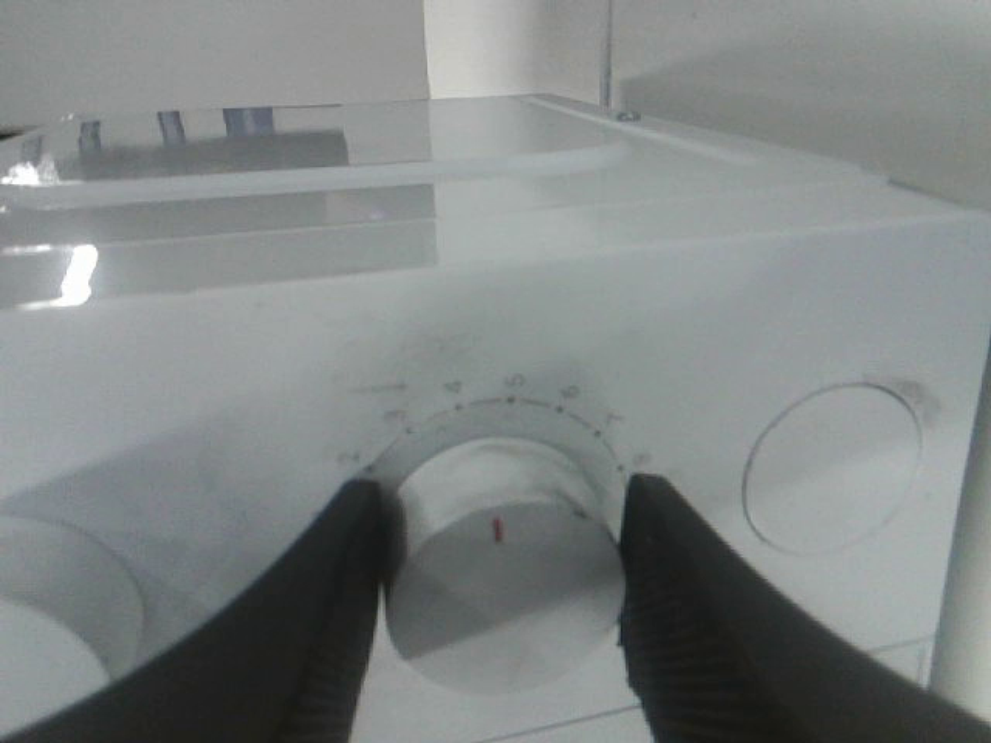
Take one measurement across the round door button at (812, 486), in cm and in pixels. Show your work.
Physical size ≈ 3.5 cm
Endpoints: (759, 534), (905, 403)
Size in pixels = √((905 - 759)² + (534 - 403)²) = 196 px
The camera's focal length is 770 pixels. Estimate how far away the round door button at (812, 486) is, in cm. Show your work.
Depth = focal length × physical size / size in pixels = 770 × 3.5 / 196 = 13.8 cm
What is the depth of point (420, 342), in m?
0.113
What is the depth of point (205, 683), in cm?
6.7
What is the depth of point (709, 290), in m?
0.122
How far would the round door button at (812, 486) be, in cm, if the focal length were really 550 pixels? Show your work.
Depth = focal length × physical size / size in pixels = 550 × 3.5 / 196 = 9.8 cm
